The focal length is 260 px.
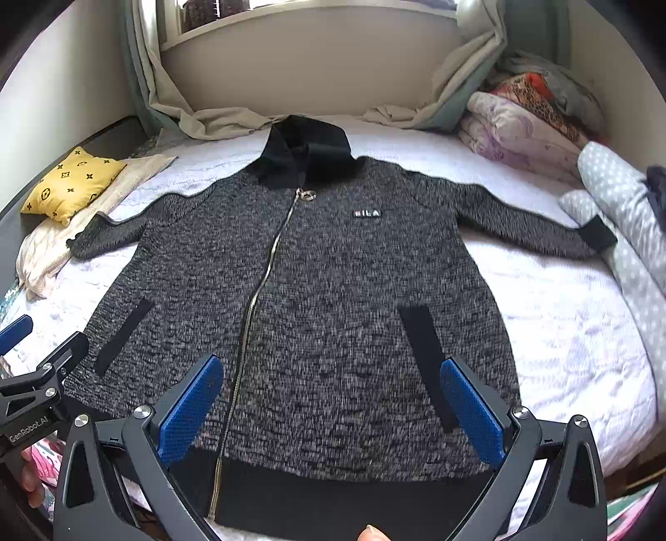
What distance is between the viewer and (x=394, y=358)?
0.197 m

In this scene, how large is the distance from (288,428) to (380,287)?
0.525 feet

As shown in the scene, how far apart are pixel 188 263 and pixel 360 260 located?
23.1 cm

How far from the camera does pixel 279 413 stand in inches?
7.03

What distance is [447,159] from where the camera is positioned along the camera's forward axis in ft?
1.722

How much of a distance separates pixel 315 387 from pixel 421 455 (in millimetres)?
98

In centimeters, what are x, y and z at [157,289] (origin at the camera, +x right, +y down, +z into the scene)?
(-22.9, 0.7, 28.7)

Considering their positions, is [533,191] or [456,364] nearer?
[456,364]

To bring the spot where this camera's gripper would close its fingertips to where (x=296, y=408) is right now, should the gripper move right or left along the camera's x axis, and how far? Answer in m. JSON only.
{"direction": "left", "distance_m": 0.027}

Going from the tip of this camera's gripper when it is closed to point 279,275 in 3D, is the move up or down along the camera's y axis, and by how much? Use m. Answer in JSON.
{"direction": "up", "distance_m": 0.047}

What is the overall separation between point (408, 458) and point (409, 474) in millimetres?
13

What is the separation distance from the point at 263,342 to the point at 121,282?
258mm

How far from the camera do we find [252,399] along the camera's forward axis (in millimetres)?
188

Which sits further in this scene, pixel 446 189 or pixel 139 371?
pixel 446 189

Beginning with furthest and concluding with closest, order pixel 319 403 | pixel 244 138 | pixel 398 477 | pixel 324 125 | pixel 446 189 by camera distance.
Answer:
1. pixel 244 138
2. pixel 324 125
3. pixel 446 189
4. pixel 319 403
5. pixel 398 477

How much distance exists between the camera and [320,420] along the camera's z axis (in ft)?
0.564

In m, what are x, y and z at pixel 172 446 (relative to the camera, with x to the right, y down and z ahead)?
(-0.054, 0.055, 0.062)

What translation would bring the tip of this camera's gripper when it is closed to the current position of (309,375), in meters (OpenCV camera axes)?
(-0.018, 0.036, 0.069)

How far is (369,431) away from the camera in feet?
0.533

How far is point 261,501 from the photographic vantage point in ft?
0.429

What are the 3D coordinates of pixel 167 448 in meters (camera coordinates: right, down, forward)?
(-0.053, 0.054, 0.059)

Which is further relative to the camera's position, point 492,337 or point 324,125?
point 324,125

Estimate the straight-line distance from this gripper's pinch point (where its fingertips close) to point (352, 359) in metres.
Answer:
0.077

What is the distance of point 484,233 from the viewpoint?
318 millimetres

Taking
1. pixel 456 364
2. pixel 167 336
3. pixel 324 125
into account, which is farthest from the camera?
pixel 324 125

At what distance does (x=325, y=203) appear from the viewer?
1.345ft
